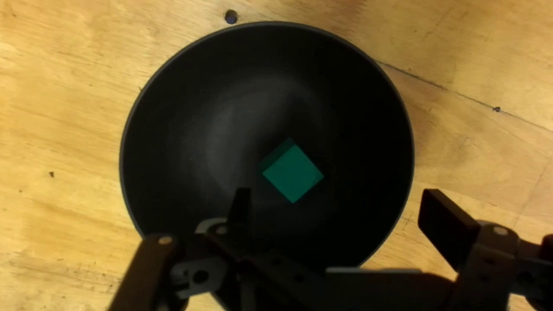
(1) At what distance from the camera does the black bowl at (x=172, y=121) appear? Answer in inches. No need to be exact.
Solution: 8 in
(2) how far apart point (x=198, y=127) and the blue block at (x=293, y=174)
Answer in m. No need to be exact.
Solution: 0.08 m
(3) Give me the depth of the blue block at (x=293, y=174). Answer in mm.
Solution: 222 mm
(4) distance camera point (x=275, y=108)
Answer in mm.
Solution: 234 mm
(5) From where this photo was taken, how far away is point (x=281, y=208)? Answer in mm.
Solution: 251 mm
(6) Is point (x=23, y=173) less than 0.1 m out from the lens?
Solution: no
